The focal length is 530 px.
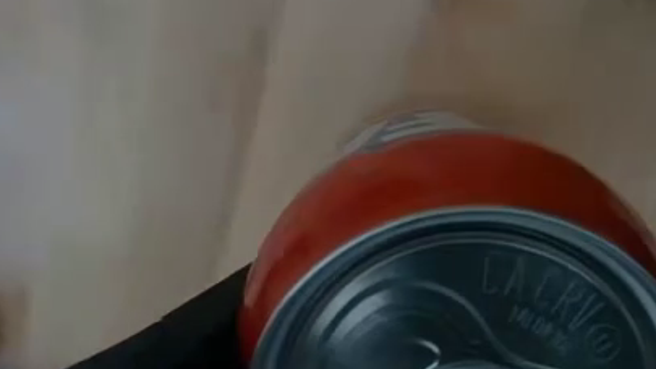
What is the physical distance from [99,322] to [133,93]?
0.116 m

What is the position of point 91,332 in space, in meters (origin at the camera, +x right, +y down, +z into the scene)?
(-0.112, 0.071, 0.263)

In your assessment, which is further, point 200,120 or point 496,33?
point 200,120

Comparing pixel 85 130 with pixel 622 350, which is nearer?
pixel 622 350

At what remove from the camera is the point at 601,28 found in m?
0.149

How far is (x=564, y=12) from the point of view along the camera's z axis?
0.151 meters

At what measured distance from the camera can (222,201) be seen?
21.4 cm

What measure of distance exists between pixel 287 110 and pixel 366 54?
36 millimetres

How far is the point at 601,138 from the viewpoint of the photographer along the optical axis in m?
0.159

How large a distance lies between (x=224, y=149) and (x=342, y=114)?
0.164 ft

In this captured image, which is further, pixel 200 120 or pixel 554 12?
pixel 200 120

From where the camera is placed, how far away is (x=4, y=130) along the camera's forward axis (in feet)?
0.777

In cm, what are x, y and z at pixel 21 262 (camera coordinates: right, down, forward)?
(-14.2, 3.7, 26.1)

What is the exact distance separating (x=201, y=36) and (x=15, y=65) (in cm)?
8.5

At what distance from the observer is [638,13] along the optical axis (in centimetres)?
14.5

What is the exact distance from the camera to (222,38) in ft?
0.625

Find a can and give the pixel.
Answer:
[468, 318]

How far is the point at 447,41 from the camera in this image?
0.543 feet
